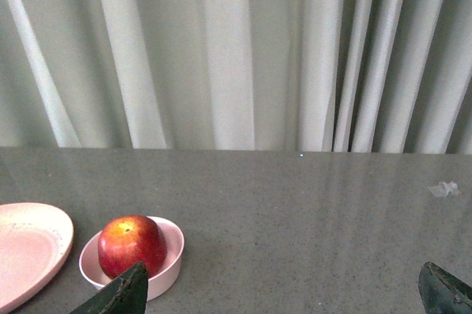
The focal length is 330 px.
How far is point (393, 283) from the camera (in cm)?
39.3
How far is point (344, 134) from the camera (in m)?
0.670
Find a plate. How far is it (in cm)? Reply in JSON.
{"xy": [26, 252], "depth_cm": 43.1}
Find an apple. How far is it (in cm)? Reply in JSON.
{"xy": [132, 245], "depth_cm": 35.3}
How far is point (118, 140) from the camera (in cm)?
74.0
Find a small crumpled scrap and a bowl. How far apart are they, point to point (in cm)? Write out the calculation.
Small crumpled scrap: at (443, 189), depth ≈ 57.3 cm
Bowl: at (168, 268), depth ≈ 35.5 cm
Gap in the image plane ≈ 43.4 cm
Depth gap = 57.3 − 35.5 = 21.8 cm
Total distance = √(gap in the image plane² + depth gap²) = √(43.4² + 21.8²) = 48.6 cm
